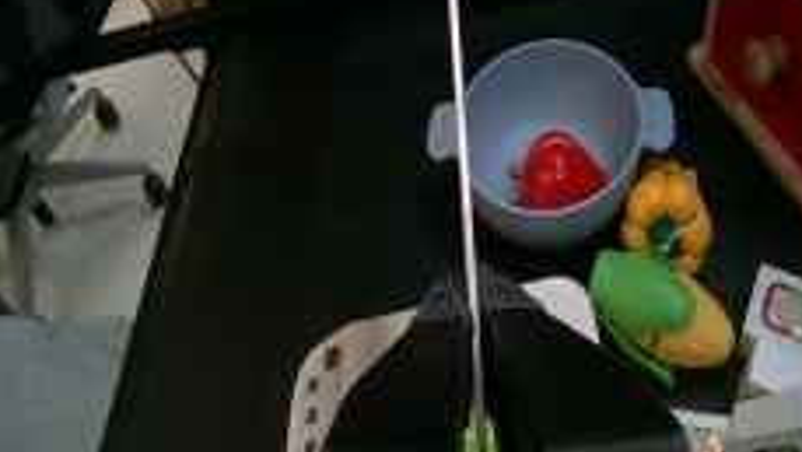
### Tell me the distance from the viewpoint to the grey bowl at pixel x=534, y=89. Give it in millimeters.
about 386 mm

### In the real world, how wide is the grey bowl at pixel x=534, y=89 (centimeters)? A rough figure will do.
about 12 cm

